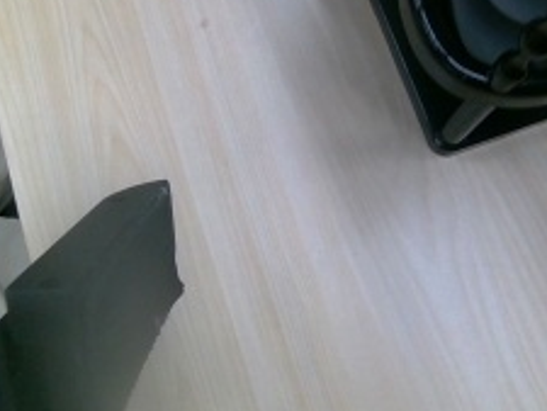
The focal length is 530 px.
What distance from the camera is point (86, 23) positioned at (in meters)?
0.37

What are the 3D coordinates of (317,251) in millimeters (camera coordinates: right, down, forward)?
(29, 29, 337)

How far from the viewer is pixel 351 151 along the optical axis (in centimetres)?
34.5

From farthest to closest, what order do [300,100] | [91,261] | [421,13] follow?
[300,100] > [421,13] > [91,261]

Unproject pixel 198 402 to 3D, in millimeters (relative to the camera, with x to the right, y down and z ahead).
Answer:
(-44, 118, 329)

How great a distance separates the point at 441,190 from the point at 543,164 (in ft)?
0.23

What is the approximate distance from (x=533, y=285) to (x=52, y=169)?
1.045 feet

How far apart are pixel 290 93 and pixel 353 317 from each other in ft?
0.50

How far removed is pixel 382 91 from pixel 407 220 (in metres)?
0.09

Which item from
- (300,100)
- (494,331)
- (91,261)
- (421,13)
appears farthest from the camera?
(300,100)

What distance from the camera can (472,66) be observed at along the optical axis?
0.795ft

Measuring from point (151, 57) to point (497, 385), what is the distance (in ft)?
1.01

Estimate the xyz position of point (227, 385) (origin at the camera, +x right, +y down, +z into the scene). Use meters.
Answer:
(-0.026, 0.108, 0.329)

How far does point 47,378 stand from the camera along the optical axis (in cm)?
7.3

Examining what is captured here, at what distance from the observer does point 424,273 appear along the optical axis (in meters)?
0.33

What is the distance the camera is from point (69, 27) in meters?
0.37

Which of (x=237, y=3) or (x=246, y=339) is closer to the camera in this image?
(x=246, y=339)

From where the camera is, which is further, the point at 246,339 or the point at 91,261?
the point at 246,339

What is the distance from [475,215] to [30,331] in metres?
0.31

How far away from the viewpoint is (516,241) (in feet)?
1.07

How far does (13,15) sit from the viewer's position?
378 mm

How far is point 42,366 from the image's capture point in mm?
72

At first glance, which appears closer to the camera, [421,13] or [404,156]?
[421,13]
